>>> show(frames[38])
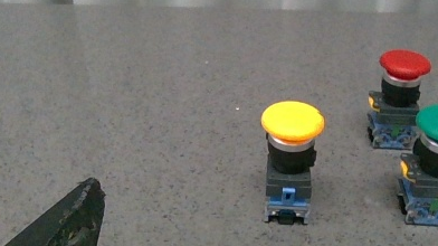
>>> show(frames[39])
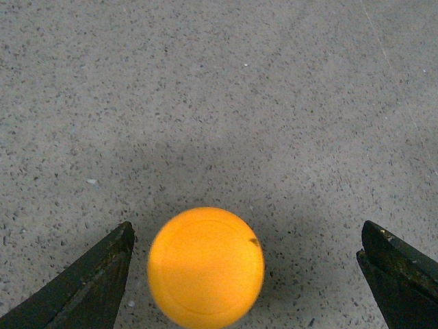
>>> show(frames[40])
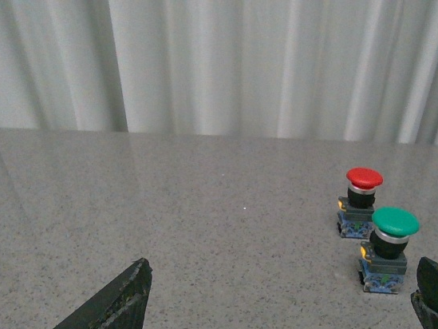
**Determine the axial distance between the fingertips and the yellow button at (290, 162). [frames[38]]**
Around 5.5 inches to go.

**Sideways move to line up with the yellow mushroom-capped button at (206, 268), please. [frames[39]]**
Roughly 0.5 inches left for the yellow mushroom-capped button at (206, 268).

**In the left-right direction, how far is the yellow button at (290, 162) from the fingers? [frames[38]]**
0.8 inches right, approximately.

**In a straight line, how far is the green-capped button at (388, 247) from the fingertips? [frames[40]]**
Something like 8.0 inches.

